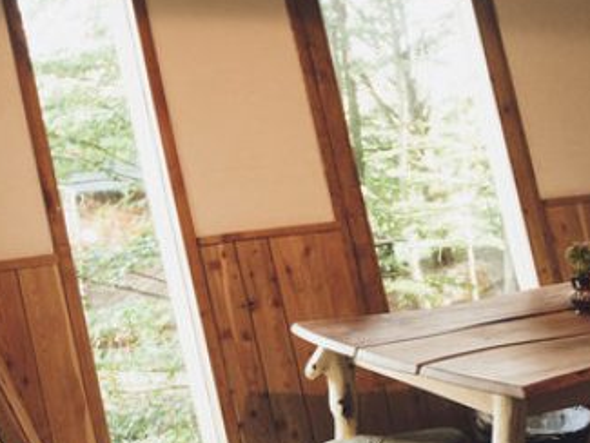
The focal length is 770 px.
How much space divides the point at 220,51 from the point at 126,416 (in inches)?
54.2

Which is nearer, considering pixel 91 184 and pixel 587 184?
pixel 91 184

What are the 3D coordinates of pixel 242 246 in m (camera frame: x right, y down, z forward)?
(-0.19, 0.10, 2.84)

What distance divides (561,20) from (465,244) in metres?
1.17

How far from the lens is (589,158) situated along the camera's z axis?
3.71 metres

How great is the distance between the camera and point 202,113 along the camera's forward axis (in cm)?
288

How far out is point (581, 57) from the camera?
375 centimetres

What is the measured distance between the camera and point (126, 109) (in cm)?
283

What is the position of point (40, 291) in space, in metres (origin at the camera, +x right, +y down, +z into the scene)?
(-0.84, 0.24, 2.52)

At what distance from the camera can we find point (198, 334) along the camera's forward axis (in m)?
2.75

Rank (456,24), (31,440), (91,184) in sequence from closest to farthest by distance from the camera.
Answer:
(31,440) < (91,184) < (456,24)

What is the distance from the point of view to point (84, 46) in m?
2.79

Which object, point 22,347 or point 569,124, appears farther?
point 569,124

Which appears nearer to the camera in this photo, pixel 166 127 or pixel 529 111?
pixel 166 127

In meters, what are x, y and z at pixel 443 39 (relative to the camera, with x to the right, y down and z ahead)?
(0.65, -0.78, 3.48)

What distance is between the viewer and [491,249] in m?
3.48

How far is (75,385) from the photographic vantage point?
2.51 metres

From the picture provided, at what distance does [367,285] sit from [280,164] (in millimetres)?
582

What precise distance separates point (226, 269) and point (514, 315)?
3.35 feet

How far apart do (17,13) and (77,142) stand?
45cm

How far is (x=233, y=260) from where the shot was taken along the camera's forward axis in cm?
282

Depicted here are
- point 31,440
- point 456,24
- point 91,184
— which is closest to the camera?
point 31,440

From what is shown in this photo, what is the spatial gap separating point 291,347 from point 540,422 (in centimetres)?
100
